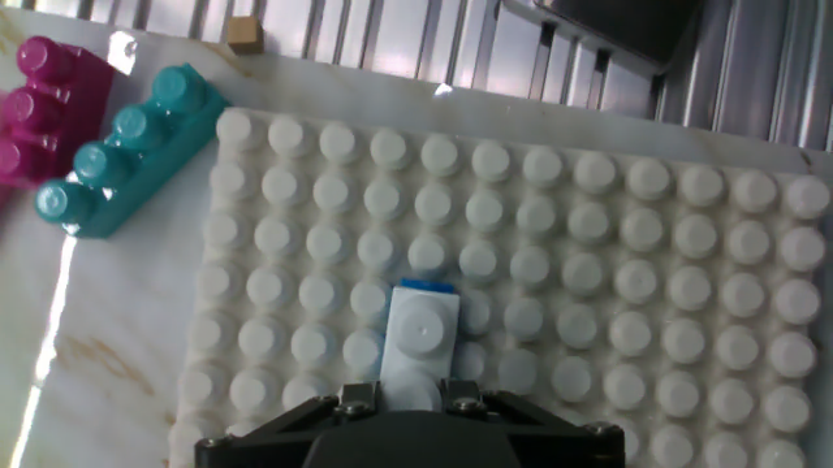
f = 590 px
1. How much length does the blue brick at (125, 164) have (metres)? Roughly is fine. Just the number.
0.12
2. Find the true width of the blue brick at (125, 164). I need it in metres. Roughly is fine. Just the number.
0.04
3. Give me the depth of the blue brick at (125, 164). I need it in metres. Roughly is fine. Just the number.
0.36
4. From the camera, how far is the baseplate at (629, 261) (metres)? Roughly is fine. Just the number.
0.36
